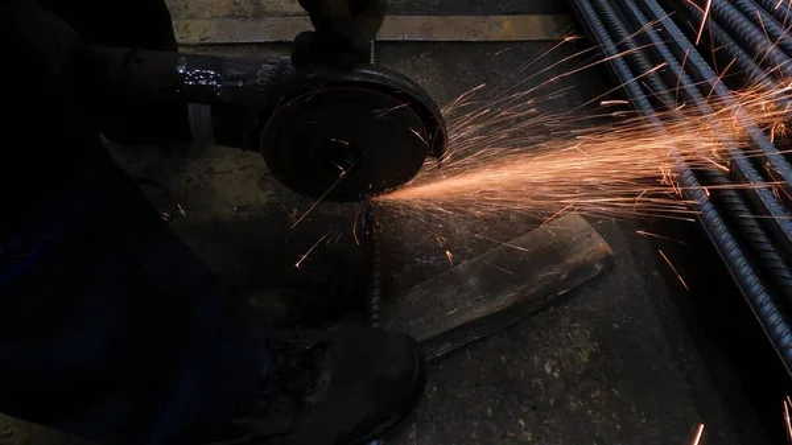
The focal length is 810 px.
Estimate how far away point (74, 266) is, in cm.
58.2
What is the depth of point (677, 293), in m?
0.902
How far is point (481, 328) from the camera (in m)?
0.855
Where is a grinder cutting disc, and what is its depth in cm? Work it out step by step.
Pixel: (353, 135)
Opposite edges: (263, 153), (441, 118)
Size in the image = sqrt((441 - 263)^2 + (153 - 118)^2) = 181 px
True size: about 17.2 cm
Distance = focal length * true size / size in the image = 810 * 17.2 / 181 = 77.0 cm
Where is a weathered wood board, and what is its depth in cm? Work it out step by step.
Pixel: (499, 287)
Opposite edges: (386, 326), (602, 239)
Size in the image = sqrt((602 - 386)^2 + (326 - 239)^2) = 233 px
True size: about 25.2 cm
Distance = focal length * true size / size in the image = 810 * 25.2 / 233 = 87.6 cm
